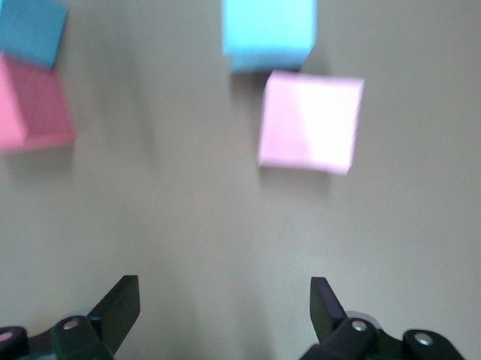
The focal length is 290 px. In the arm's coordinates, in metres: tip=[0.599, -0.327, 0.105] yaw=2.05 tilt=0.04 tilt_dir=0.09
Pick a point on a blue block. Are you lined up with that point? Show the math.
Blue block: at (32, 24)
Where the gripper would land: (233, 234)
Error right in the picture ~ -0.151 m
Error up in the picture ~ 0.179 m
Picture right, in the arm's axes = (cos(yaw), sin(yaw)) = (cos(2.05), sin(2.05)) = (-0.461, 0.887)
Picture up, in the arm's axes = (-sin(yaw), cos(yaw)) = (-0.887, -0.461)
Move = error right * picture right + error up * picture up = -0.151 * (-0.461, 0.887) + 0.179 * (-0.887, -0.461) = (-0.089, -0.216) m
Goal = tip + move = (0.599, -0.327) + (-0.089, -0.216) = (0.510, -0.543) m
Distance to move = sqrt((-0.089)**2 + (-0.216)**2) = 0.234 m
Lined up (within 0.02 m)? 0.234 >= 0.02, so no
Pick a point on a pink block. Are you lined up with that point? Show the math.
Pink block: at (311, 112)
Where the gripper would land: (233, 234)
Error right in the picture ~ 0.058 m
Error up in the picture ~ 0.105 m
Picture right, in the arm's axes = (cos(yaw), sin(yaw)) = (cos(2.05), sin(2.05)) = (-0.461, 0.887)
Picture up, in the arm's axes = (-sin(yaw), cos(yaw)) = (-0.887, -0.461)
Move = error right * picture right + error up * picture up = 0.058 * (-0.461, 0.887) + 0.105 * (-0.887, -0.461) = (-0.120, 0.003) m
Goal = tip + move = (0.599, -0.327) + (-0.120, 0.003) = (0.479, -0.324) m
Distance to move = sqrt((-0.120)**2 + 0.003**2) = 0.120 m
Lined up (within 0.02 m)? 0.120 >= 0.02, so no
